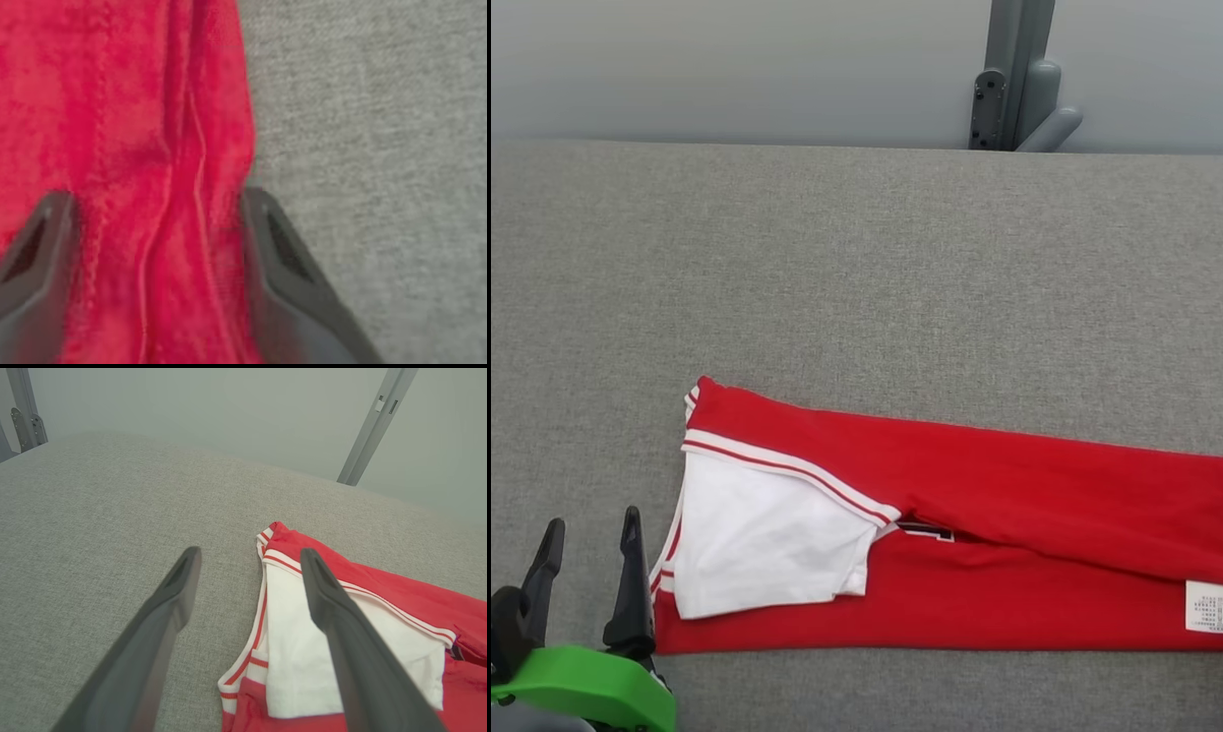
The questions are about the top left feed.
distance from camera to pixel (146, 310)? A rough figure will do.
Estimated at 9 centimeters.

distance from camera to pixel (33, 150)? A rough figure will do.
Estimated at 10 centimeters.

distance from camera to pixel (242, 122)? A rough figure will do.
Estimated at 10 centimeters.

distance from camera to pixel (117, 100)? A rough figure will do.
Estimated at 10 centimeters.

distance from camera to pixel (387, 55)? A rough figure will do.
Estimated at 11 centimeters.

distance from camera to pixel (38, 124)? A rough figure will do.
Estimated at 10 centimeters.

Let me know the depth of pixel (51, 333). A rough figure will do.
Looks like 8 centimeters.

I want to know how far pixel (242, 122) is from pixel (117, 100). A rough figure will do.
Close to 2 centimeters.

